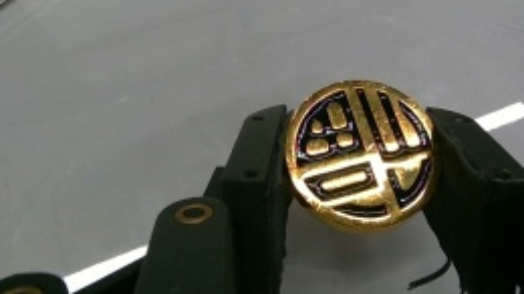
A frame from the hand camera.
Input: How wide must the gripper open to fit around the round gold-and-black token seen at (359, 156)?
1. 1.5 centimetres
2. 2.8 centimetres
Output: 2.
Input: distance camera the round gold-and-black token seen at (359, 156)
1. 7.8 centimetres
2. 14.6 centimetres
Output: 1.
